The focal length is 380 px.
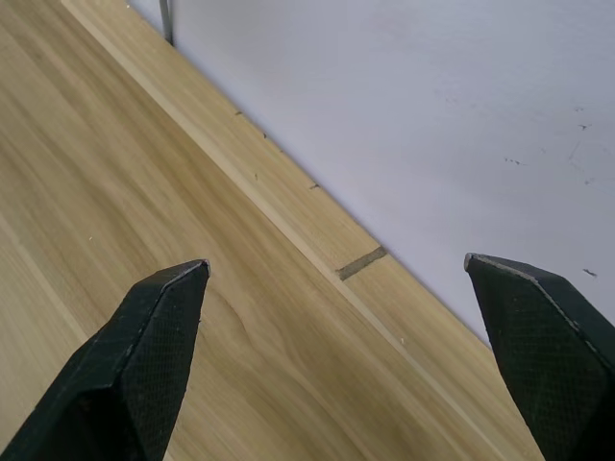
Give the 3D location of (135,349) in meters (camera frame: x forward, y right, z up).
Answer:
(0.061, -0.028, -0.020)

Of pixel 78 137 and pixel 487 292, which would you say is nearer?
pixel 487 292

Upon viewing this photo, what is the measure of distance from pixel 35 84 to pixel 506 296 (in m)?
0.385

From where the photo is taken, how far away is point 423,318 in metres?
0.268

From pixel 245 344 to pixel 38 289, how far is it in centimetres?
13.2

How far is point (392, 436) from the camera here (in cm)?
22.4

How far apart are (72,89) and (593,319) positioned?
1.254 ft

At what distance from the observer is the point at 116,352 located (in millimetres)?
60

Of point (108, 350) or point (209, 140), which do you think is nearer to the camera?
point (108, 350)

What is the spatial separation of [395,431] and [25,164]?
0.315 meters

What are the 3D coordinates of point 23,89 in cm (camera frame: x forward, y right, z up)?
(30.8, -23.6, 11.6)

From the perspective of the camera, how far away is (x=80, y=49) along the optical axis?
0.345 metres

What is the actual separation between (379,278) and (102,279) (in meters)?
0.189

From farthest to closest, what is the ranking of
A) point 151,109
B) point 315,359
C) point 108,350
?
point 151,109, point 315,359, point 108,350

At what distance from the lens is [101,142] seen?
0.968ft

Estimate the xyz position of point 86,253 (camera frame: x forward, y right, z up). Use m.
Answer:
(0.246, -0.146, -0.016)

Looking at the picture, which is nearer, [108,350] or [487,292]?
[108,350]

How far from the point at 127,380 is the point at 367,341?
0.692 ft

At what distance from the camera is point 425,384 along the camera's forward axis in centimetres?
24.3

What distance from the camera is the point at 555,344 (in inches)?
2.63

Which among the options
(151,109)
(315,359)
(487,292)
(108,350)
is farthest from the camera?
(151,109)

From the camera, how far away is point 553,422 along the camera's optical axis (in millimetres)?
67

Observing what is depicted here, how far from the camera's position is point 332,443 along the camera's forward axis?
8.51 inches
